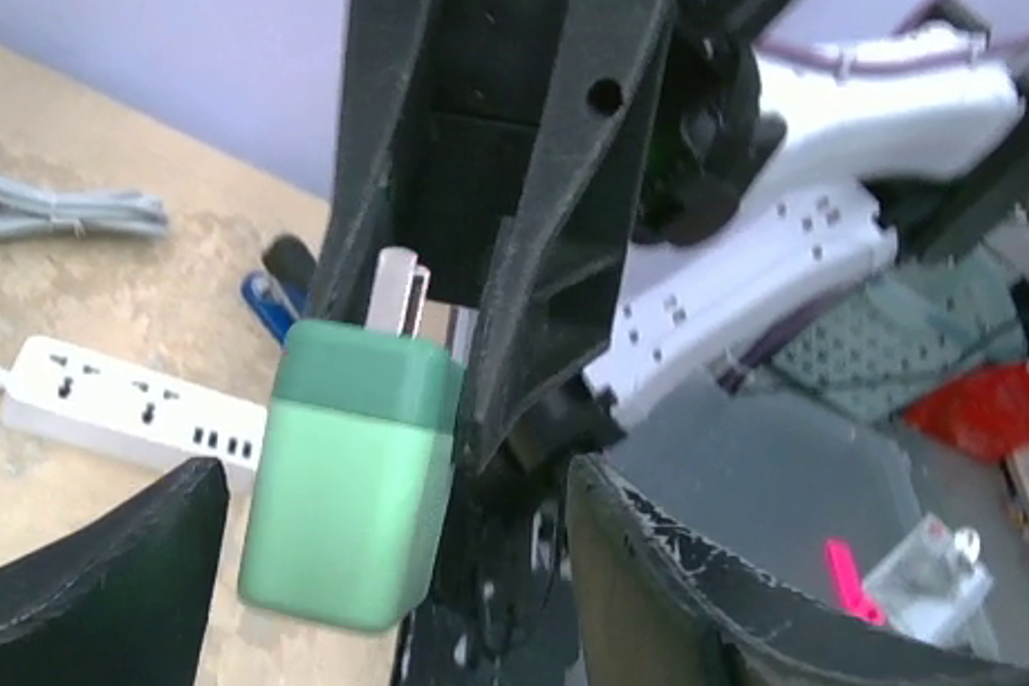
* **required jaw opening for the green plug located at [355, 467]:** 3.0 cm
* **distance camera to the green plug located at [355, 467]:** 13.1 cm
